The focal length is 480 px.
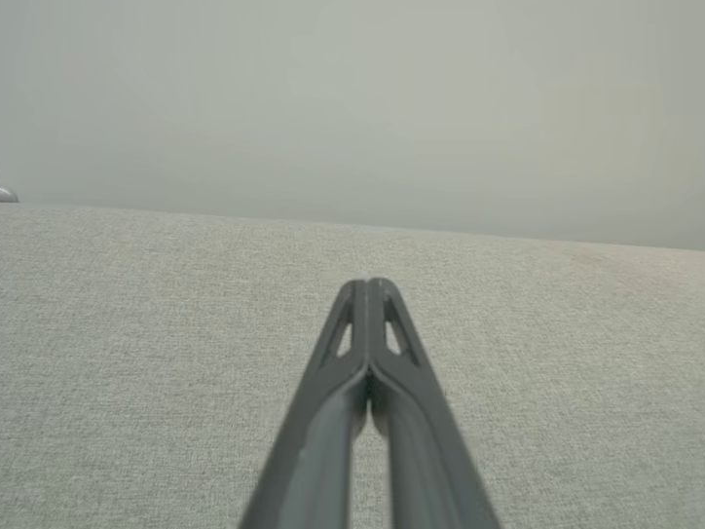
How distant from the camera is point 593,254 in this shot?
508 mm

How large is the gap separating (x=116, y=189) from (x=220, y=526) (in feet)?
1.975

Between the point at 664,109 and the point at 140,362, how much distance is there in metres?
0.729

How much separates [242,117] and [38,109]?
0.269 metres

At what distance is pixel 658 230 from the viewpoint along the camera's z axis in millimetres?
766

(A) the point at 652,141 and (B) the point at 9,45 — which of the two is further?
(A) the point at 652,141

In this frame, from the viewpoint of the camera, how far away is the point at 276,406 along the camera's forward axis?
0.843 feet

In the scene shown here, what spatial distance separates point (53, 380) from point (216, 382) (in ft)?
0.282

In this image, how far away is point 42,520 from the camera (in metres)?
0.192

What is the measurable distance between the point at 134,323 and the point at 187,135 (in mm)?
418

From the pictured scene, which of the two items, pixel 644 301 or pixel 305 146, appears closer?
pixel 644 301

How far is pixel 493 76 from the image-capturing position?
0.621m

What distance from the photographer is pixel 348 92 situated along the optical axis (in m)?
0.623

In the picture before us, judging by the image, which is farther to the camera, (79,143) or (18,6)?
(79,143)

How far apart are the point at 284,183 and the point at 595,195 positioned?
47.1 centimetres

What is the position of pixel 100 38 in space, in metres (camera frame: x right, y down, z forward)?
(-0.309, -0.278, 0.573)

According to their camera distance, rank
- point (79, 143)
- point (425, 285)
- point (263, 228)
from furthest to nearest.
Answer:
1. point (79, 143)
2. point (263, 228)
3. point (425, 285)

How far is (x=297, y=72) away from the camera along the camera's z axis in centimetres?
60.7

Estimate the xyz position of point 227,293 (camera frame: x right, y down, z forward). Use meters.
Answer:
(-0.088, 0.021, 0.334)

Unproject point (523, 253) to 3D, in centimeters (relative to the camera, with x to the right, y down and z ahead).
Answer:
(17.1, -1.1, 47.6)

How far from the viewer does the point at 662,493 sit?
0.247 meters

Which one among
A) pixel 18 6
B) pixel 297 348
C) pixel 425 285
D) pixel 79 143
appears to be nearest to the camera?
pixel 297 348

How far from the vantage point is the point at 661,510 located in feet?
0.783
